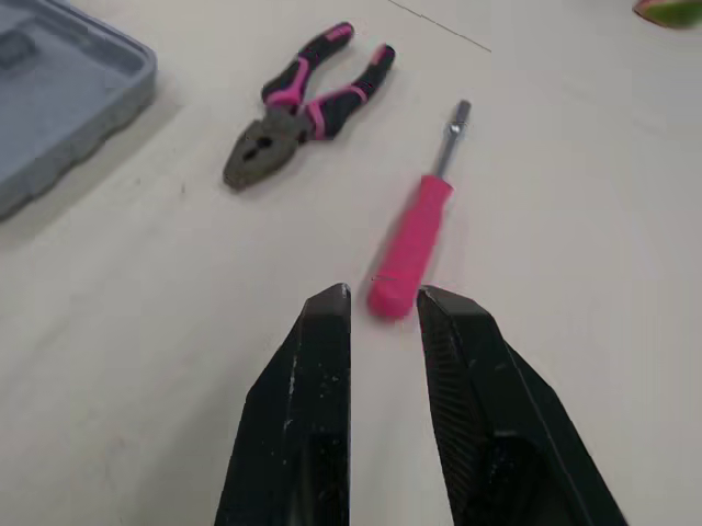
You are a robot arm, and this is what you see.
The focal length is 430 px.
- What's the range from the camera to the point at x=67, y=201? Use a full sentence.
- The distance from the camera to the point at x=67, y=201 is 17.9 cm.
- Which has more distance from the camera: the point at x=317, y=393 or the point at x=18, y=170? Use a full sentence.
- When the point at x=18, y=170 and the point at x=317, y=393 are compared by camera distance, the farther is the point at x=18, y=170.
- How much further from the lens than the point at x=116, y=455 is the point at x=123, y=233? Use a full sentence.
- Relative to the camera, the point at x=123, y=233 is deeper than the point at x=116, y=455 by 3.7 cm.
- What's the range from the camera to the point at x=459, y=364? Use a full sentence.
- From the look of it, the point at x=459, y=364 is 6.8 cm from the camera.
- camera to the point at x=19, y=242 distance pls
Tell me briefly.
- The depth of the point at x=19, y=242 is 16.5 cm.
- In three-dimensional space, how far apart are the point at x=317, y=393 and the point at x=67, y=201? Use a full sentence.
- The vector from the point at x=317, y=393 to the point at x=67, y=201 has a length of 17.1 cm.
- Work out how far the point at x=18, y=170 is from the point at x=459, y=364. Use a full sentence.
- As the crow flies, the point at x=18, y=170 to the point at x=459, y=364 is 17.6 cm.
